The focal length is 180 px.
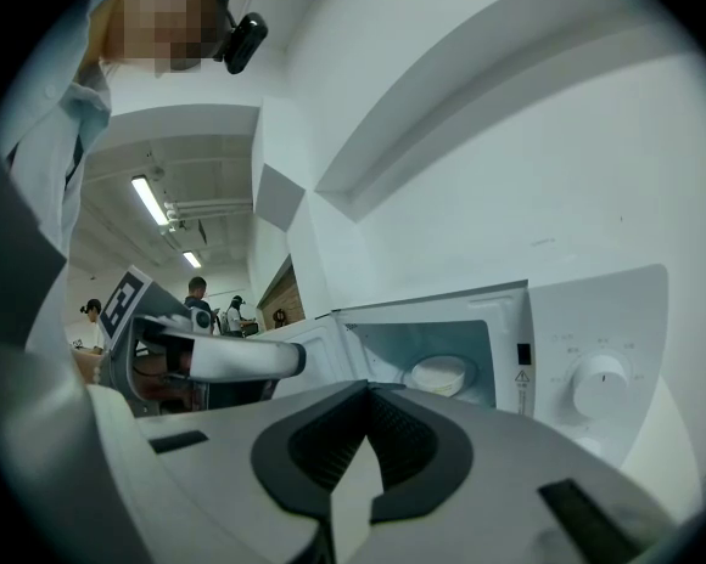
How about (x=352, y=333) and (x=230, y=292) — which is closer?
(x=352, y=333)

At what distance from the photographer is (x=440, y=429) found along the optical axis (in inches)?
2.02

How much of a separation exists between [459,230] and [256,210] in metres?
0.939

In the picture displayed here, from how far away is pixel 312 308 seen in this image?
0.812 meters

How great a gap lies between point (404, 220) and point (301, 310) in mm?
1354

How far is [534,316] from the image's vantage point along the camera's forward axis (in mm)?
85

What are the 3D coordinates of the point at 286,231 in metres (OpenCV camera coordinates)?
(-0.363, -0.276, 0.972)

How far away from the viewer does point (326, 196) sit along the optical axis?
0.695 meters

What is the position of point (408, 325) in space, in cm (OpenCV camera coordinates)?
(15.4, 12.0, 48.8)

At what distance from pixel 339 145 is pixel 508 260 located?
21.82 inches

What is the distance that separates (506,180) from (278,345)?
0.480m

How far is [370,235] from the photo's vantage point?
2.214 ft

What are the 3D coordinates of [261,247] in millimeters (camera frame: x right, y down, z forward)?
(-1110, -423, 2112)

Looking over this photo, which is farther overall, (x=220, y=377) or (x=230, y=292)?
(x=230, y=292)

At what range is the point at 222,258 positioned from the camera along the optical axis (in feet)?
13.546

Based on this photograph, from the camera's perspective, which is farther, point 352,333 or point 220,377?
point 352,333

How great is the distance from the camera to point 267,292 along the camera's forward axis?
251.3cm

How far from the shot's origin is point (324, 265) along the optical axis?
63.7 centimetres

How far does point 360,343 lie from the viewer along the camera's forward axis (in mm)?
382

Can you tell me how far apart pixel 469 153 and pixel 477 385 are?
1.656 feet

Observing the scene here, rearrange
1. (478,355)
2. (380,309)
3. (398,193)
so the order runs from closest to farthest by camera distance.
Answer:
(380,309)
(478,355)
(398,193)

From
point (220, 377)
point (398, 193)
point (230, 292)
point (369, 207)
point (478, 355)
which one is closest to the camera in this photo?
point (220, 377)

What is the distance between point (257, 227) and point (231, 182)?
902mm
